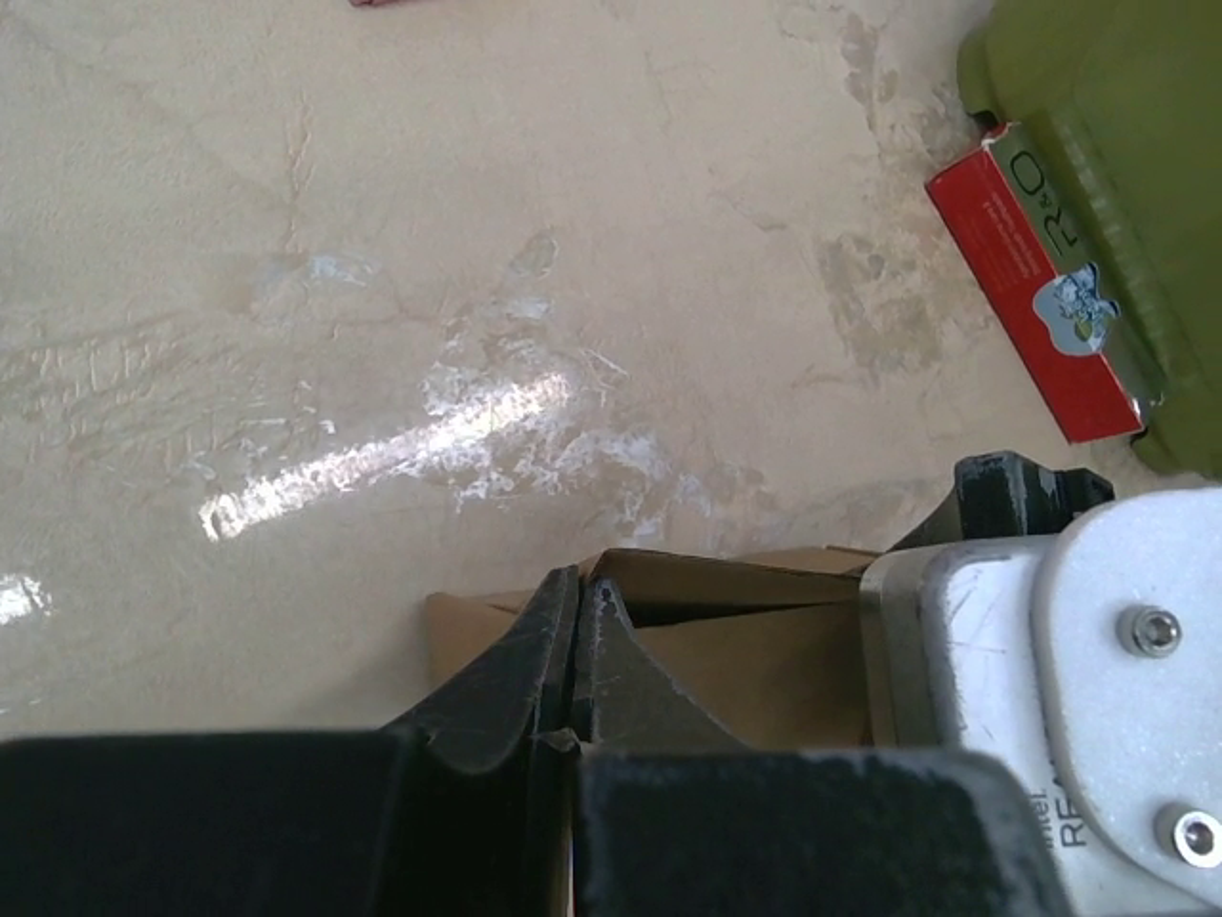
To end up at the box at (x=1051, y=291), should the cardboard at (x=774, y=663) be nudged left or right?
right

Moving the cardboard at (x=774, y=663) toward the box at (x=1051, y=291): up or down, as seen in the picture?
up

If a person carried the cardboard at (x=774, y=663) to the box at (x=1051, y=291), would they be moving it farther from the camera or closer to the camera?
farther

